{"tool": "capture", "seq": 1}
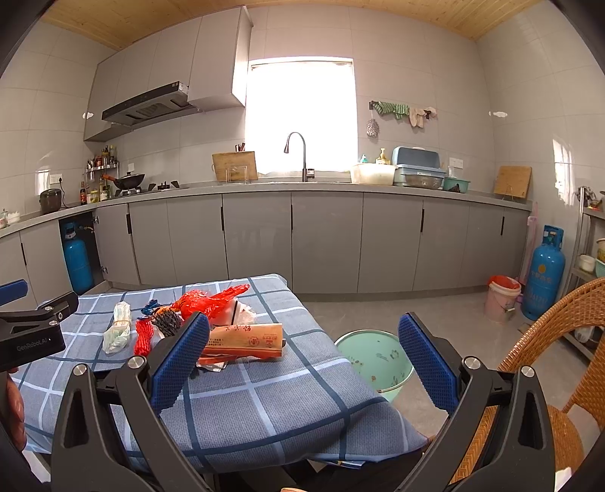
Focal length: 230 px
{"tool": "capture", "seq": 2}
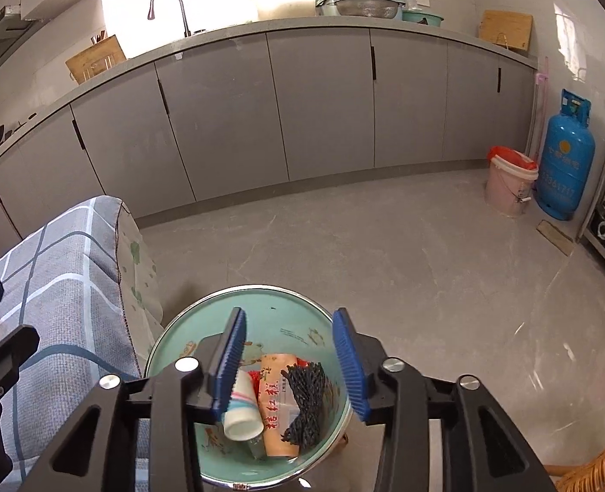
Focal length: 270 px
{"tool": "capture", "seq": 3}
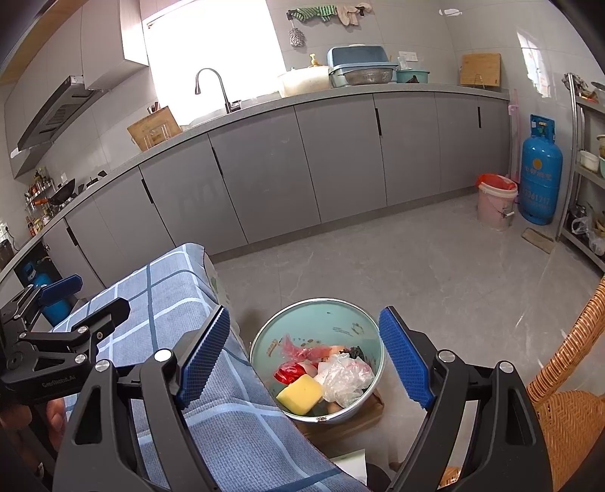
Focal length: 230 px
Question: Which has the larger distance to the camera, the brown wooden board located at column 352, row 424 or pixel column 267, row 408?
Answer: The brown wooden board located at column 352, row 424.

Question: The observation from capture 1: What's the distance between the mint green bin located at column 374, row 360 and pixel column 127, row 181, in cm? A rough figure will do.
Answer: I'd say 212 cm.

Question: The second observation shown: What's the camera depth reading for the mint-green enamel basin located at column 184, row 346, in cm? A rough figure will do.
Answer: That's 28 cm.

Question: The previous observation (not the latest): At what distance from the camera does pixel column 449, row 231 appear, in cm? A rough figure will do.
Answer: Looks like 93 cm.

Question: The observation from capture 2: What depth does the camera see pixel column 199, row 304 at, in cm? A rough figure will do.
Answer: Roughly 29 cm.

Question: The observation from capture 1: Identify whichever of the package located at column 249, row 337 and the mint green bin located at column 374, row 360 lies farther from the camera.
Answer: It would be the mint green bin.

